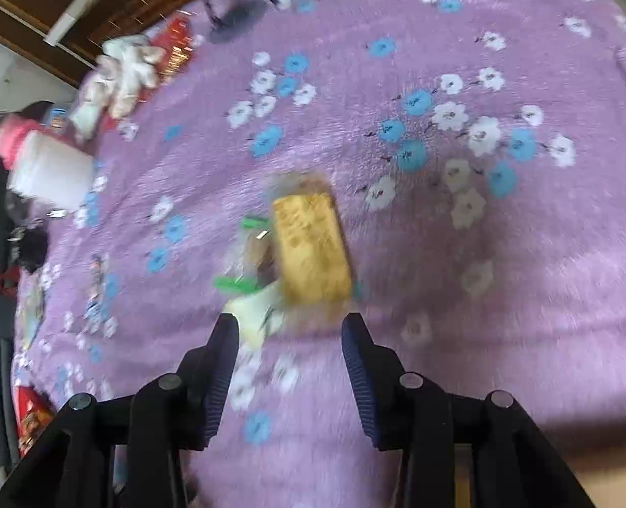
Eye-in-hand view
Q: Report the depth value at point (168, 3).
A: 0.690 m
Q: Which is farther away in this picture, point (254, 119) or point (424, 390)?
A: point (254, 119)
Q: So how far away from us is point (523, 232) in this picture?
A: 0.141 m
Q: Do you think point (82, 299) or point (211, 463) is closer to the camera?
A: point (211, 463)
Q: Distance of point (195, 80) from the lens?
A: 0.279 m
